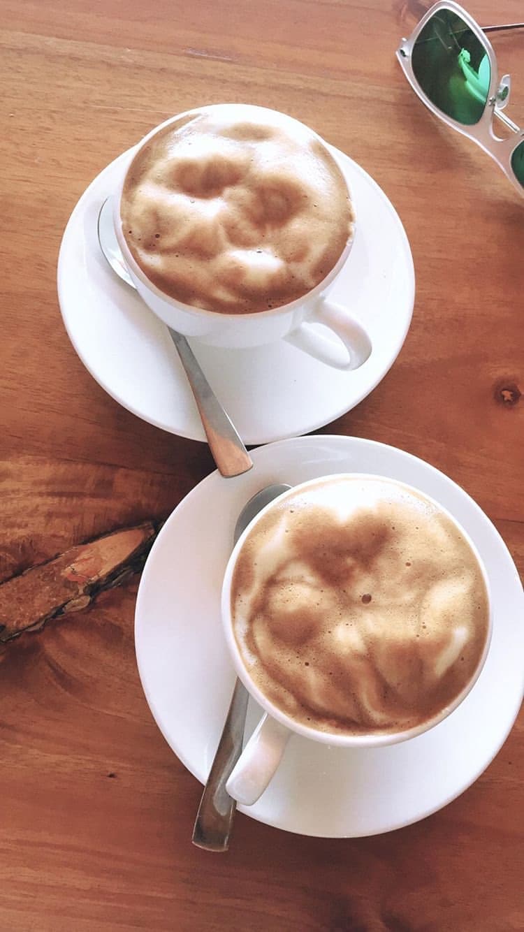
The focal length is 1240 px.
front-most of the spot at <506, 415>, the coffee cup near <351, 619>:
coffee cup near <351, 619>
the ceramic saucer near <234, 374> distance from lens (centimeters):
49.0
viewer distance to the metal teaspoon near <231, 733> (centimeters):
46.0
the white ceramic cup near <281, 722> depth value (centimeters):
42.3
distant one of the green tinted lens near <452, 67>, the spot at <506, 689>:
green tinted lens near <452, 67>
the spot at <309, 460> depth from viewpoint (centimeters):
47.7
